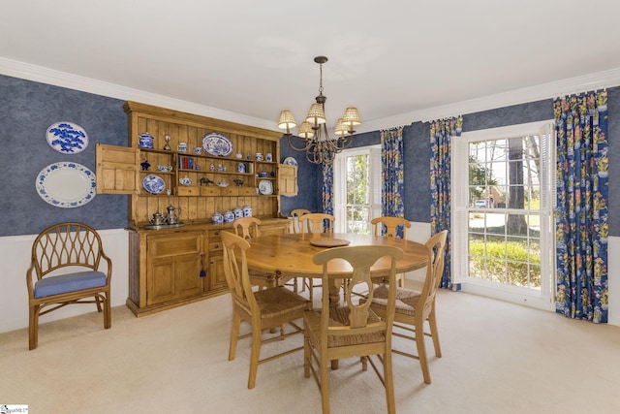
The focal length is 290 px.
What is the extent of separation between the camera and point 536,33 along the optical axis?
2.29 metres

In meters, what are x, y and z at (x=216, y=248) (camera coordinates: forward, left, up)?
(3.83, 1.24, -0.55)

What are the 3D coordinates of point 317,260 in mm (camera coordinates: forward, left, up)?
(1573, -40, -290)

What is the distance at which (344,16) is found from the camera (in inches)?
82.3

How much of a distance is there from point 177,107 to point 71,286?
2.44 m

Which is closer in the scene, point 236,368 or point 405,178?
point 236,368

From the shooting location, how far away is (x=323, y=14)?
206cm

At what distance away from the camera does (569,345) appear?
8.45 feet

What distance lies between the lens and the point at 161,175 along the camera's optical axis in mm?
3842

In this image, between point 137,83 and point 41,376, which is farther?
point 137,83

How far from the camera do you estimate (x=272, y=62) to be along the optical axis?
2.77 metres

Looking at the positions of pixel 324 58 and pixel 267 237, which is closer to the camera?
pixel 324 58

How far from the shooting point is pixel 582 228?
123 inches

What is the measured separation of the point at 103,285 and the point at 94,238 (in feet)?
2.29

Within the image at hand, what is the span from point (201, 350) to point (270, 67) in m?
2.71

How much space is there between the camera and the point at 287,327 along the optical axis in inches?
118

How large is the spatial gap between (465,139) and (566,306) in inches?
90.5

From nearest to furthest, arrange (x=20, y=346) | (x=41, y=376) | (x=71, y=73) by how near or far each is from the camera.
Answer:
(x=41, y=376) < (x=20, y=346) < (x=71, y=73)

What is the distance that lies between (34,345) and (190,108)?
3.06 meters

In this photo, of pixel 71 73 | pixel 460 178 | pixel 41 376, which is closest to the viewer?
pixel 41 376

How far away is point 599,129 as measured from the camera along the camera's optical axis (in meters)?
3.02

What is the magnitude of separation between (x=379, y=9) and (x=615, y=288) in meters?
3.62

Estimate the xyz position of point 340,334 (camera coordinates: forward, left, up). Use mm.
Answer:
(1695, -179, -744)
